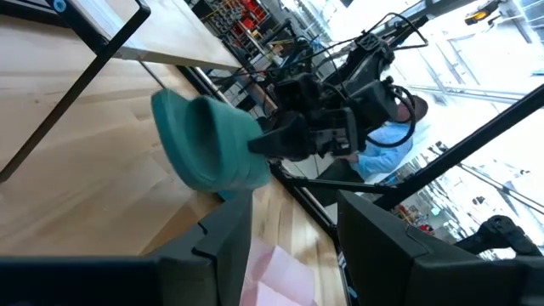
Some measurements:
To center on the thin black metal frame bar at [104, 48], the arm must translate left.
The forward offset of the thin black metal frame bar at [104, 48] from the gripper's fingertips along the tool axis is 7.9 centimeters.
